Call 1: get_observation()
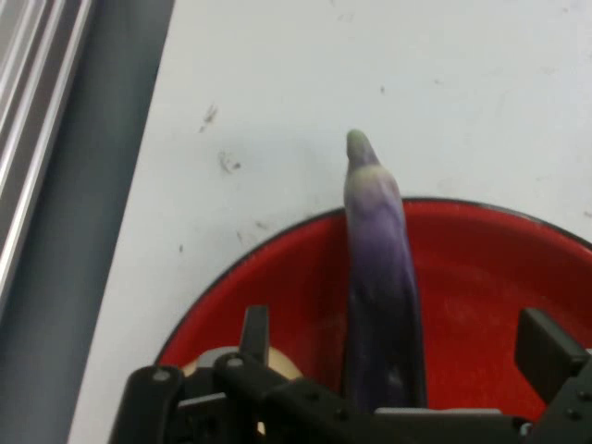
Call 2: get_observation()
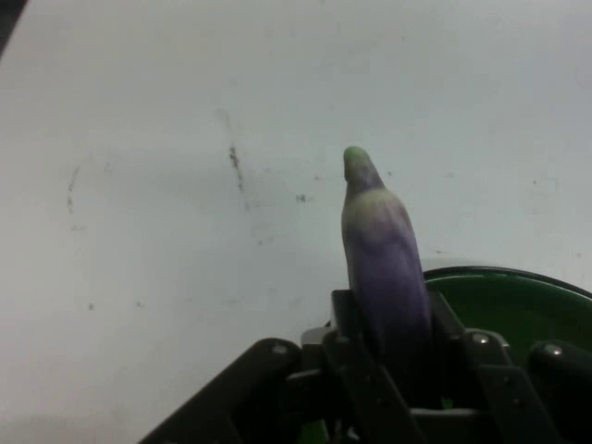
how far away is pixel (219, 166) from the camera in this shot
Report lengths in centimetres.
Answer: 38.7 cm or so.
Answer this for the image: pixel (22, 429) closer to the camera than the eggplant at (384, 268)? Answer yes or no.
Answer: no
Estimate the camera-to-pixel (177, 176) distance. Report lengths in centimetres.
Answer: Pixel (177, 176) sits about 38.6 cm away.
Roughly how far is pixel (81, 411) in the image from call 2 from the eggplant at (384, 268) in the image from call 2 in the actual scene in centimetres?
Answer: It comes to 24.2 cm.
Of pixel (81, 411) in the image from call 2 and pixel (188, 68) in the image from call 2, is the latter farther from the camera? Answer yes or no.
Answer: yes
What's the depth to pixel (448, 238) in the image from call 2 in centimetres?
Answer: Somewhere near 34.5 cm.
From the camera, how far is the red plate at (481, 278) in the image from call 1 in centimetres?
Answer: I'd estimate 27.4 cm.
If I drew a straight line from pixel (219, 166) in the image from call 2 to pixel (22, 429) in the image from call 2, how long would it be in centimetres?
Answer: Approximately 19.8 cm.
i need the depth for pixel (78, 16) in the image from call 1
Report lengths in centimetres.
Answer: Somewhere near 38.2 cm.
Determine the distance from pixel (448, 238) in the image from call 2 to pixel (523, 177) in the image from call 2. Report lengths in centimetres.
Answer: It comes to 6.6 cm.
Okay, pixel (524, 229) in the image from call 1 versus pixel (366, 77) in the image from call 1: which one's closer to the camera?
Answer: Pixel (524, 229) in the image from call 1 is nearer the lens.
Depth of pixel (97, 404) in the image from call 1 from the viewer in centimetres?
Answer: 28.8 cm or so.
